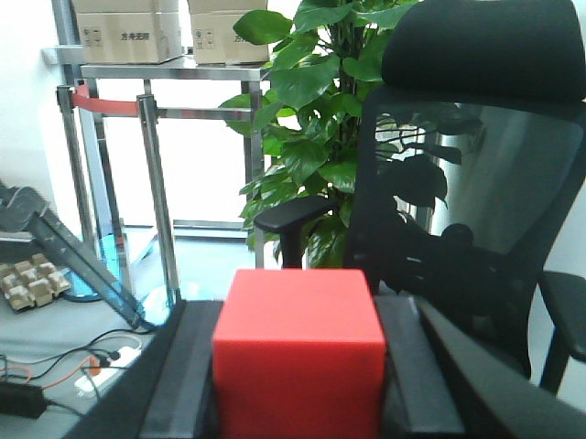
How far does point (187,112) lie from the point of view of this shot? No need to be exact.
1.61 meters
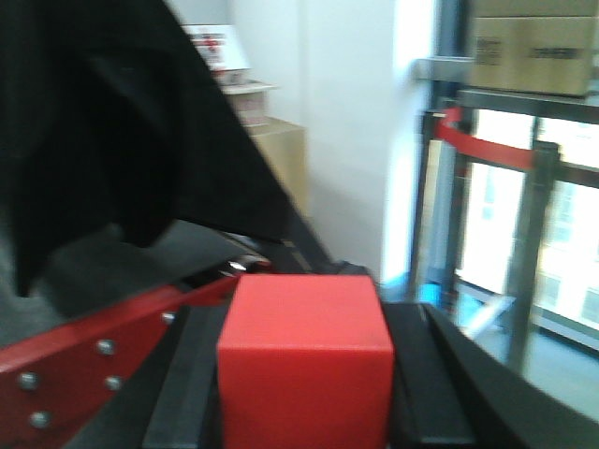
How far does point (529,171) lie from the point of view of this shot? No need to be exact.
1.03 meters
